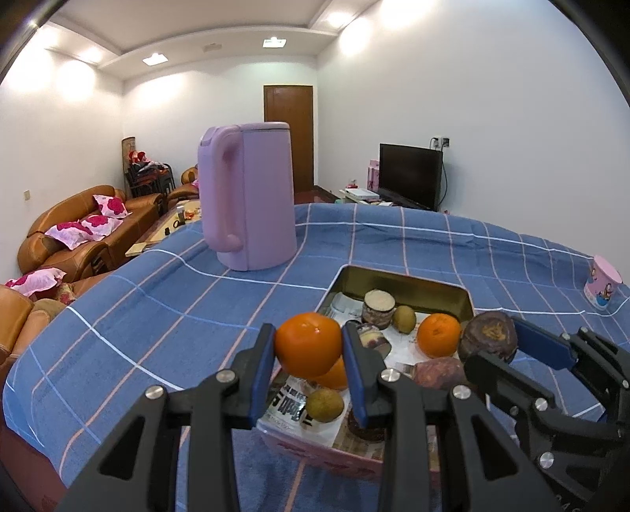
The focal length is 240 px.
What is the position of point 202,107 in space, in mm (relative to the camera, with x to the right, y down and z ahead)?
(-1763, -2720, 3087)

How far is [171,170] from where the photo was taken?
3407 mm

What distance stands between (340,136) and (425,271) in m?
3.309

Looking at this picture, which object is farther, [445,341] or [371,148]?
[371,148]

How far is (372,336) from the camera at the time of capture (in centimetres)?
19.0

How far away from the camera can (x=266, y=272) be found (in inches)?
13.78

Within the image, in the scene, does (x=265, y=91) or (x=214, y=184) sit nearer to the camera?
(x=214, y=184)

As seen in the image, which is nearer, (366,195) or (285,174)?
(285,174)

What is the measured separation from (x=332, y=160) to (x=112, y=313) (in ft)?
12.370

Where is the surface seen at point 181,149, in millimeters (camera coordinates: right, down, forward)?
(-2142, -2034, 3311)

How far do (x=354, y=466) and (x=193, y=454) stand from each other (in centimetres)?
10.0

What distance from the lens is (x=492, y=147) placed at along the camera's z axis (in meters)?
0.976

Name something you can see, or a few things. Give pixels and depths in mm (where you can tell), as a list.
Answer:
- small green-brown fruit [325, 406]: 147 mm
- pink cup [603, 288]
- short round jar [379, 307]: 229 mm
- table [158, 315]: 246 mm
- lilac kettle [252, 197]: 308 mm

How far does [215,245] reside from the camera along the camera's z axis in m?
0.282

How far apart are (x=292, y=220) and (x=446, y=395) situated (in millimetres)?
348

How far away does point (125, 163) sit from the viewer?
2.879 metres

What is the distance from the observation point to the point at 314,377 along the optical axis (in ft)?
0.353

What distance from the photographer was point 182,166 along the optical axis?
3.449 metres
